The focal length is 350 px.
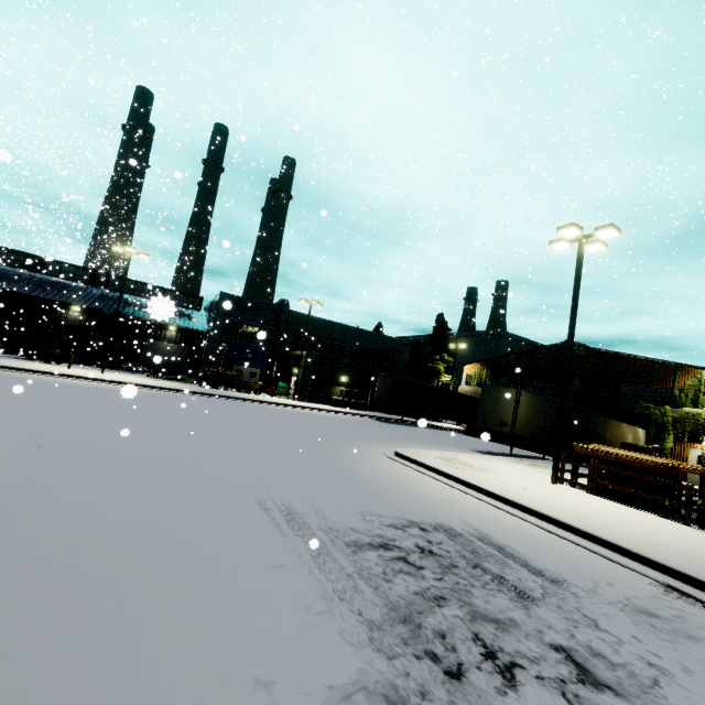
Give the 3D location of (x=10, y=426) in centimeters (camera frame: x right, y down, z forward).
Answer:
(-901, 196, 928)

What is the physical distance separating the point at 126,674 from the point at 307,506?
459cm

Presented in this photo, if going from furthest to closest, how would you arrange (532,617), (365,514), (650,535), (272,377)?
1. (272,377)
2. (650,535)
3. (365,514)
4. (532,617)

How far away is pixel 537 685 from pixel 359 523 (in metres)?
3.75

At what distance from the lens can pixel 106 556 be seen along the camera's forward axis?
171 inches

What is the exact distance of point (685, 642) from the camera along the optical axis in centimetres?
468

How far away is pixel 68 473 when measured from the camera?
6.82 meters

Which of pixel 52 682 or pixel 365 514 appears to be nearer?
pixel 52 682

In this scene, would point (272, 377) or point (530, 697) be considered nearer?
point (530, 697)

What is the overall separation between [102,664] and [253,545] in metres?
2.48

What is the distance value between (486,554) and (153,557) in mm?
5419

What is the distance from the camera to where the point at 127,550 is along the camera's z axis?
4.54 meters

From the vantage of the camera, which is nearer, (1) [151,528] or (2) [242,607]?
(2) [242,607]

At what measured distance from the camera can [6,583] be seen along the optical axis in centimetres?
359

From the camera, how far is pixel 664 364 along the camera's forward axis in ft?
87.4

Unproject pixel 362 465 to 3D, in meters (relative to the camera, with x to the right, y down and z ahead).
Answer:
(0.36, 3.86, 12.06)

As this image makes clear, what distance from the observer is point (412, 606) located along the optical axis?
441 centimetres

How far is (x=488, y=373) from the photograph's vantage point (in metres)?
40.6

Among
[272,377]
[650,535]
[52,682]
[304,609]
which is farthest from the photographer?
[272,377]

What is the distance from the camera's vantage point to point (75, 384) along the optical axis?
19844 mm

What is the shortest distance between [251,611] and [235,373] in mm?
30002

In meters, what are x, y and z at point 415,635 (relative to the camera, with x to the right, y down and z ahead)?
(0.70, 3.13, 3.90)

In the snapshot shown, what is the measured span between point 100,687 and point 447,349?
46542mm
